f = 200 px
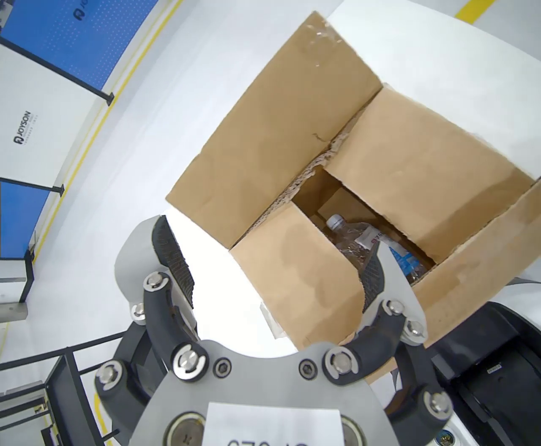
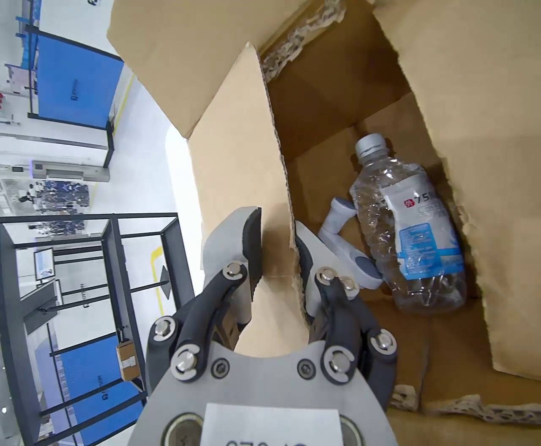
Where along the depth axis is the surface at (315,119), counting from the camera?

~22 cm

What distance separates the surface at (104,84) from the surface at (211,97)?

~371 cm

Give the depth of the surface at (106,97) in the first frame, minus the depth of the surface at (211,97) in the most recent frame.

194 cm

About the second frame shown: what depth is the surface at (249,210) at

~11 cm

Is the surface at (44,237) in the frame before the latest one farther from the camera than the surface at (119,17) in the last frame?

yep

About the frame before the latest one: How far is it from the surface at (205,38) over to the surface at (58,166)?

~230 cm

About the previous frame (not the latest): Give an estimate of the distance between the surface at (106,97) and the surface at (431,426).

~311 cm

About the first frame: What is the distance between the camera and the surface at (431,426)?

~5 cm

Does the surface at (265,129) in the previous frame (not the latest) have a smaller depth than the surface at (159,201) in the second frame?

yep

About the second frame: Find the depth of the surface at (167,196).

~206 cm

